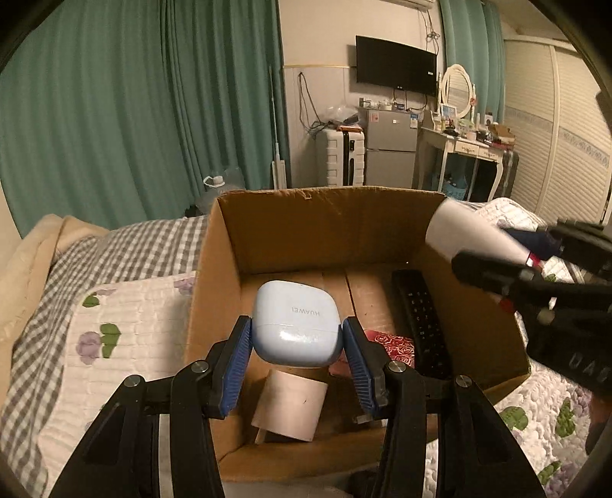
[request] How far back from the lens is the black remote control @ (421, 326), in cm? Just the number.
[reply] 20.5
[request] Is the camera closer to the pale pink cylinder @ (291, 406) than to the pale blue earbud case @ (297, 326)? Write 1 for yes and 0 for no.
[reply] 0
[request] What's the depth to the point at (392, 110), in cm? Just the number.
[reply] 128.3
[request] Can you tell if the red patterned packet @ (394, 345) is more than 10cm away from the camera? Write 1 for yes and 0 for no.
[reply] 1
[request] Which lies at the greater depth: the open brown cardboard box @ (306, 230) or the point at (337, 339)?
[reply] open brown cardboard box @ (306, 230)
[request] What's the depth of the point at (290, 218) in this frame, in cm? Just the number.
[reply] 20.0
